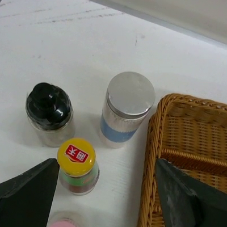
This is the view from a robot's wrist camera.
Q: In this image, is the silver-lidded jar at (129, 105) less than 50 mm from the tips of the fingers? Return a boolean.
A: false
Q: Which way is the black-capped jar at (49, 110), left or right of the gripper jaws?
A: left
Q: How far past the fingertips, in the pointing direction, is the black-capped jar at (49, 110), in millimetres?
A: 120 mm
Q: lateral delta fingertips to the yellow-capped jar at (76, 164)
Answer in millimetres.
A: left: 31 mm
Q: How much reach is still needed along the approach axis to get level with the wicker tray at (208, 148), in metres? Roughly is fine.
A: 0.16 m
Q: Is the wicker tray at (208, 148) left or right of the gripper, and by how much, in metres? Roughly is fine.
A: right: 0.18 m
